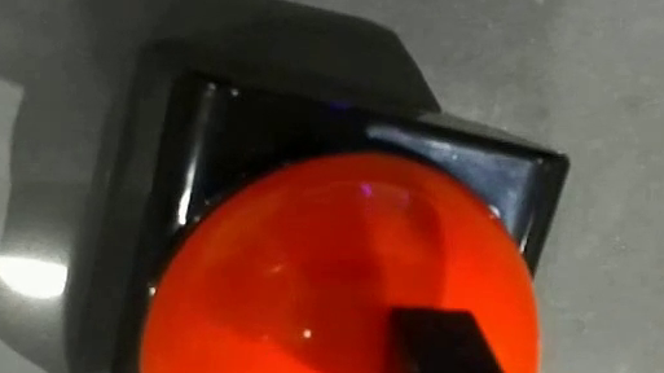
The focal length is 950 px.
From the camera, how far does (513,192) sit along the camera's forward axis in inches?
8.69

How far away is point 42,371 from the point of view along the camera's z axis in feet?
0.904

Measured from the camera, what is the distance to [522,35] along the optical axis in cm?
29.7

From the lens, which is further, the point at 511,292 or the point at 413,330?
the point at 511,292

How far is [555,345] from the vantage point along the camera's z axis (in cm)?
32.5

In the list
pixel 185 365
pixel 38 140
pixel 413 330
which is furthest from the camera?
pixel 38 140

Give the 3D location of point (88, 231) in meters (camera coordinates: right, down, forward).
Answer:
(-0.071, 0.013, 0.271)

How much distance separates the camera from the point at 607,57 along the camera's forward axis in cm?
30.7

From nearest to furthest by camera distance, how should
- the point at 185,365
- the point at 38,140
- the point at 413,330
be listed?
1. the point at 413,330
2. the point at 185,365
3. the point at 38,140

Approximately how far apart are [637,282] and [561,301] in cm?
2.8

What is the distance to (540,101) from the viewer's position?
303mm

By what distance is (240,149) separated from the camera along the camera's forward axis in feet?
0.662

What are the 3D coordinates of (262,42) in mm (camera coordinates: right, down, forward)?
(-20, -41, 275)

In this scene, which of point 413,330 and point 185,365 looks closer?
point 413,330

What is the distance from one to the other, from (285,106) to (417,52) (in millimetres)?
96

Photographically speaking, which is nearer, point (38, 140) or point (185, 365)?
point (185, 365)

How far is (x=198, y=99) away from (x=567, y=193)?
15.6 cm

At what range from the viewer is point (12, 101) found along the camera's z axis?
0.847 feet

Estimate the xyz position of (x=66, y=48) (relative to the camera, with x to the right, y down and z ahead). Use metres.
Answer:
(-0.073, -0.037, 0.260)

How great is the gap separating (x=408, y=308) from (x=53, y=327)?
0.147 metres

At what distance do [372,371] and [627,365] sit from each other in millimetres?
189

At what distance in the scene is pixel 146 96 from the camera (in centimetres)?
26.9

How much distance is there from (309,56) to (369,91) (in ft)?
0.069
